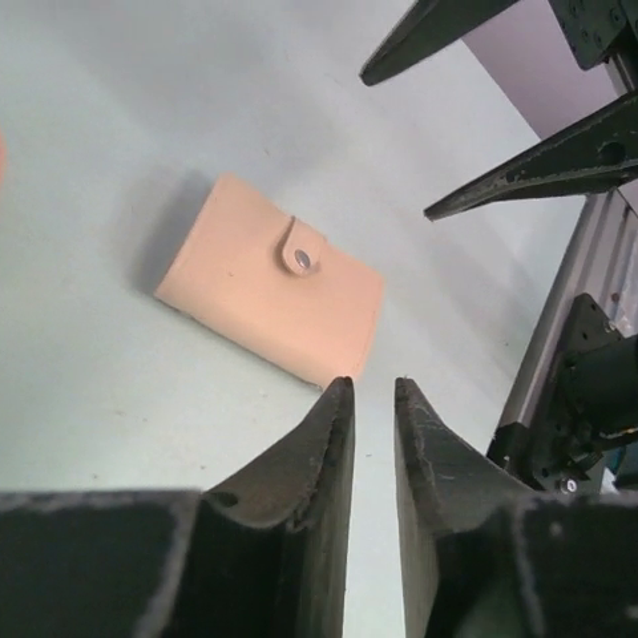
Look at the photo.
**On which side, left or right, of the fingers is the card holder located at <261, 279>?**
left

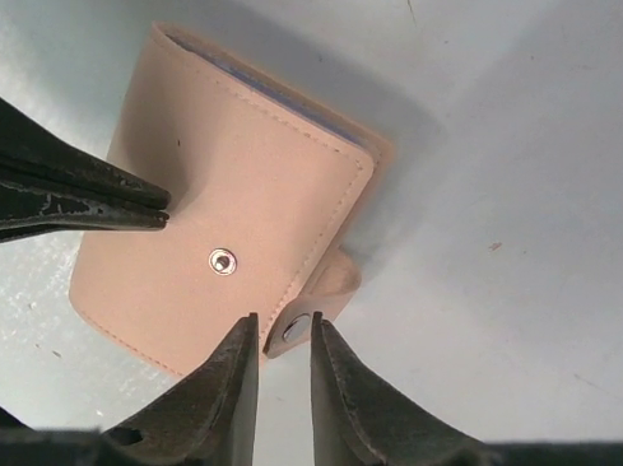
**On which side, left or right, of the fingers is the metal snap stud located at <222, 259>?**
left

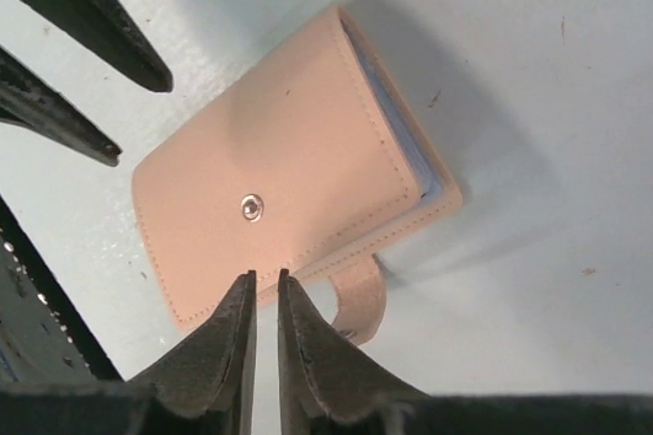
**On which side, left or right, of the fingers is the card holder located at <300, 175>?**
right

